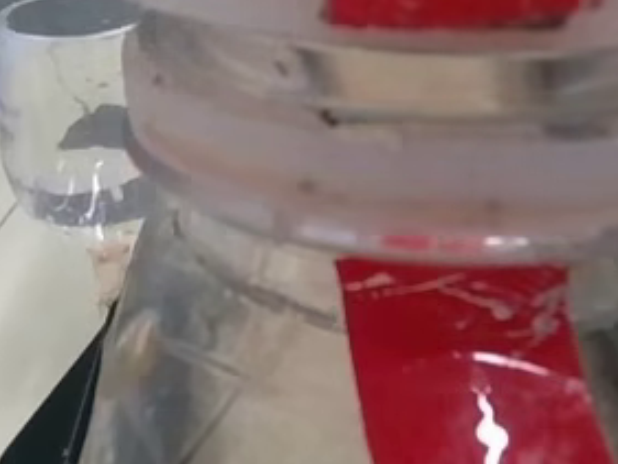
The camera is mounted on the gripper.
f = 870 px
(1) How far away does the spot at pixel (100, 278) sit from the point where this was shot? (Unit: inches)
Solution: Close to 14.3 in.
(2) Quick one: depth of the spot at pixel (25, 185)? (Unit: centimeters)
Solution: 31.7 cm.
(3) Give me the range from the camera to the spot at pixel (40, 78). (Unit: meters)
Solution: 0.294 m.
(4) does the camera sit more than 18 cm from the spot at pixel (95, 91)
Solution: Yes.
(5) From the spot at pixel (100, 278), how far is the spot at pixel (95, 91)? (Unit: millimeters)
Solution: Around 93 mm.
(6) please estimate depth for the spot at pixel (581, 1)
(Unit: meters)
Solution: I'd say 0.063 m.
